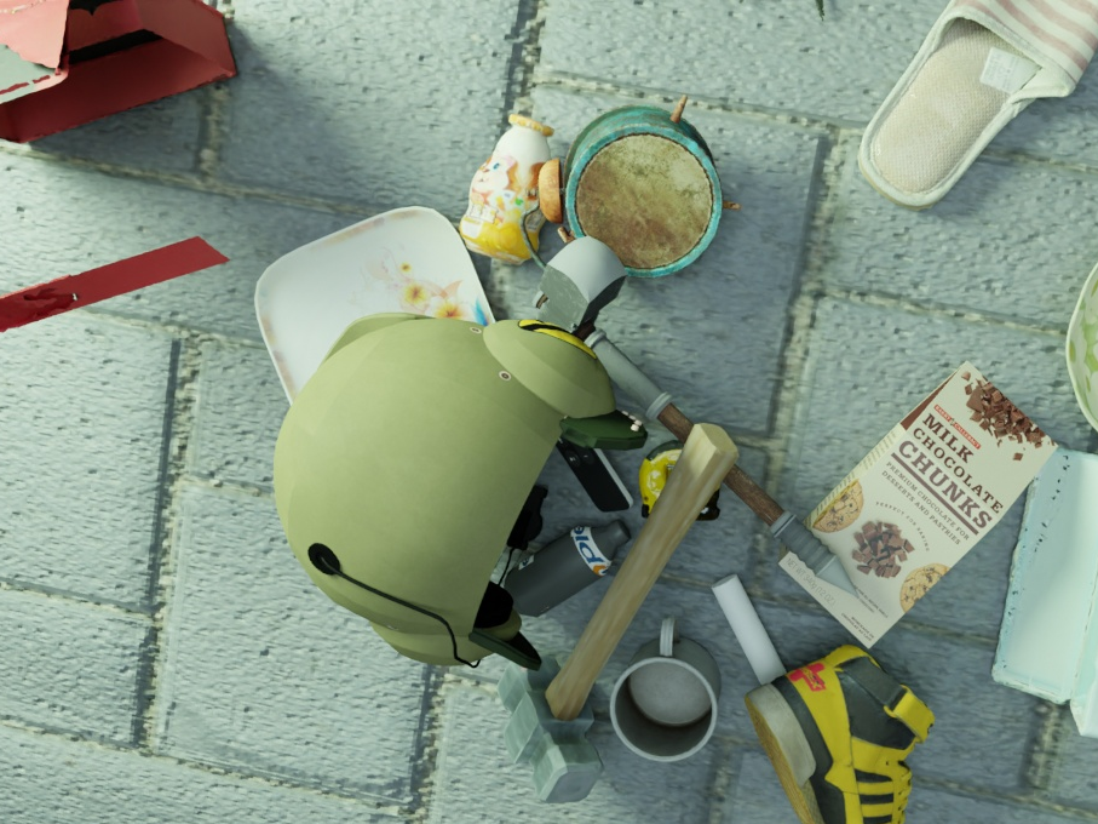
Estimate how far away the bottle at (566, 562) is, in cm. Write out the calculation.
Edge pixels: (513, 600), (628, 529)
Actual span: about 11.0 cm
Span in the image = sqrt((628 - 513)^2 + (600 - 529)^2) = 135 px
Focal length: about 1110 px
Distance = focal length * actual span / span in the image = 1110 * 11.0 / 135 = 90.4 cm
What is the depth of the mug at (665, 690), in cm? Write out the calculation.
Edge pixels: (710, 651), (629, 749)
Actual span: about 10.2 cm
Span in the image = sqrt((710 - 629)^2 + (749 - 651)^2) = 127 px
Distance = focal length * actual span / span in the image = 1110 * 10.2 / 127 = 89.1 cm
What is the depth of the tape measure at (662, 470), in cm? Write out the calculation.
Edge pixels: (638, 489), (720, 489)
Actual span: about 6.5 cm
Span in the image = 720 - 638 = 82 px
Distance = focal length * actual span / span in the image = 1110 * 6.5 / 82 = 88.0 cm
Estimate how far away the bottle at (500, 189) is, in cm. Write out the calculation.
Edge pixels: (532, 118), (492, 259)
Actual span: about 11.3 cm
Span in the image = sqrt((532 - 492)^2 + (259 - 118)^2) = 147 px
Distance = focal length * actual span / span in the image = 1110 * 11.3 / 147 = 85.3 cm
